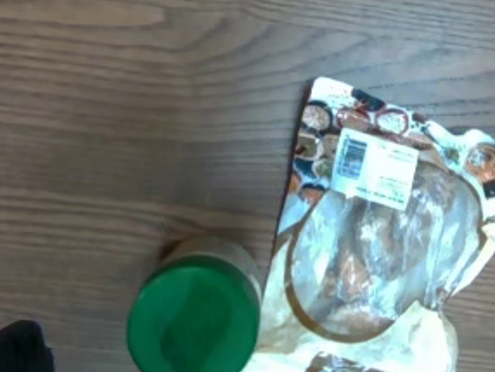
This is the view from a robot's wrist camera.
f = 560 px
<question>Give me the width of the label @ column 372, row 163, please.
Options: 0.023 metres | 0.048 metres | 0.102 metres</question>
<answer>0.048 metres</answer>
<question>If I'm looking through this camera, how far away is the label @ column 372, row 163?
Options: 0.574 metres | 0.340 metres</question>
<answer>0.340 metres</answer>
